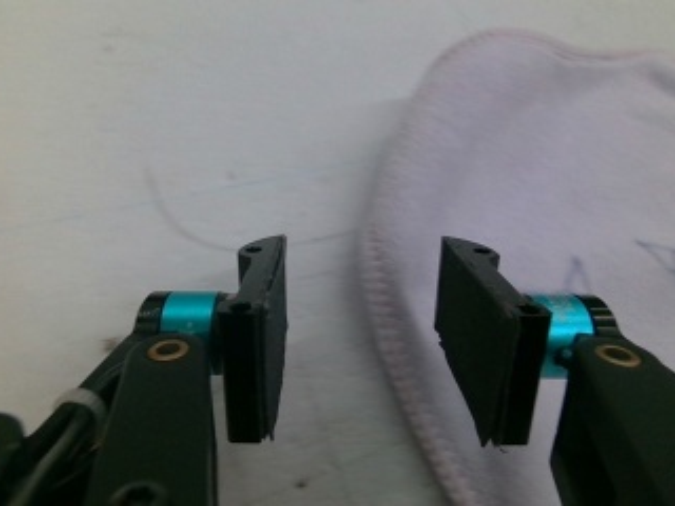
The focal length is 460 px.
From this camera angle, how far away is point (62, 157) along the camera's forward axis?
12.9 cm

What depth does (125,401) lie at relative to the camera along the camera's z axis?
5.7 centimetres

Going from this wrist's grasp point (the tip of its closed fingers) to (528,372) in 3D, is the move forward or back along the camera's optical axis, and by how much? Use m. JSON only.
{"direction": "back", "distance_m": 0.041}

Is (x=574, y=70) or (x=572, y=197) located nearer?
(x=572, y=197)

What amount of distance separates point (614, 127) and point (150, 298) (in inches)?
7.41

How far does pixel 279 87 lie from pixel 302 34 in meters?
0.035

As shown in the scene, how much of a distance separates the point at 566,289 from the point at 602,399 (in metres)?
0.082

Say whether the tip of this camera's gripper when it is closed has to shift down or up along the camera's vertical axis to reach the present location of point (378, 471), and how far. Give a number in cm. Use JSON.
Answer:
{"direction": "down", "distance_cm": 4.0}

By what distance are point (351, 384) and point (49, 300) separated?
0.075 m

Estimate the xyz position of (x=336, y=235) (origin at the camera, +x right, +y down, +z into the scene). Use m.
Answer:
(-0.001, -0.005, 0.133)

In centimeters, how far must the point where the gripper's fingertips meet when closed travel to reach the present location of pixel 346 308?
1.0

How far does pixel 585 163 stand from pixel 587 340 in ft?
0.393

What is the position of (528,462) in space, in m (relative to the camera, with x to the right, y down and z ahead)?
(0.039, 0.043, 0.095)

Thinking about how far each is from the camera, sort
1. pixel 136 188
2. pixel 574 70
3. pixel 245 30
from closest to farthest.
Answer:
pixel 136 188, pixel 245 30, pixel 574 70

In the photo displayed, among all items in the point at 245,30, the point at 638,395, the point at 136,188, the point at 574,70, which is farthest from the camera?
the point at 574,70

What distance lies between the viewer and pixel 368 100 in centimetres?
16.8

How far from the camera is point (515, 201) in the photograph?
154mm

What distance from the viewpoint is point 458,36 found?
0.202 metres

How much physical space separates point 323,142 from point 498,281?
0.286 ft

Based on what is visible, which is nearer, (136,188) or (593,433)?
(593,433)

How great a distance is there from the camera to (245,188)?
0.136 metres

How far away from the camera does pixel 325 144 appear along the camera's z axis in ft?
0.497

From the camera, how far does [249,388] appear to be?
72 mm

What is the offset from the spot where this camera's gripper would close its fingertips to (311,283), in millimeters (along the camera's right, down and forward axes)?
(-12, 1, 9)

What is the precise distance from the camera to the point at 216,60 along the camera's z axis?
0.539 ft

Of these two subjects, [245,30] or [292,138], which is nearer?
[292,138]

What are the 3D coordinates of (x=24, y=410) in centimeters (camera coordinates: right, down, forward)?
(-6.6, 3.3, 9.3)
